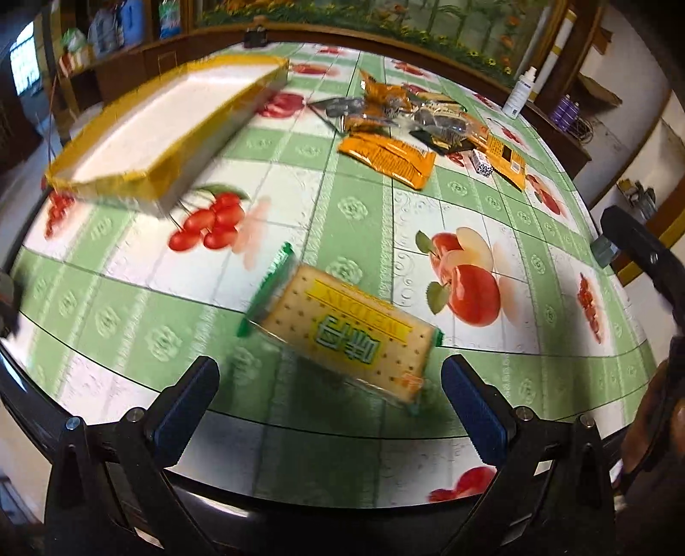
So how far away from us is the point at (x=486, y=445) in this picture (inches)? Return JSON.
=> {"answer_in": 2.4}
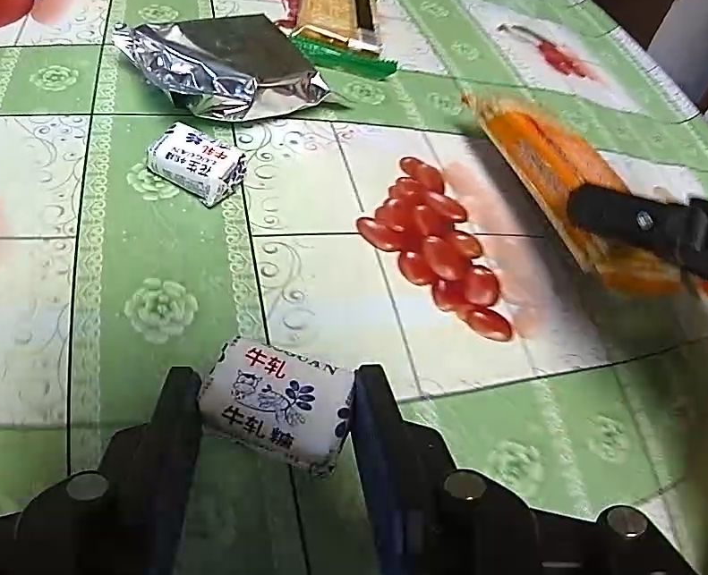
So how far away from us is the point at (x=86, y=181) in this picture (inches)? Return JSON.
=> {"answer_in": 7.2}
